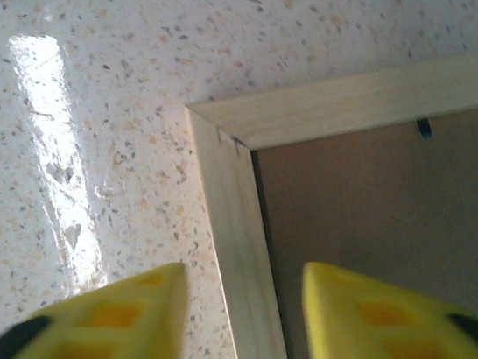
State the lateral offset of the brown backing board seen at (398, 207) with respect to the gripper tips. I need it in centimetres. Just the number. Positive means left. -6.4
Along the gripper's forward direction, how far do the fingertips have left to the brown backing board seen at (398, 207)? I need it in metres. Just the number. 0.049
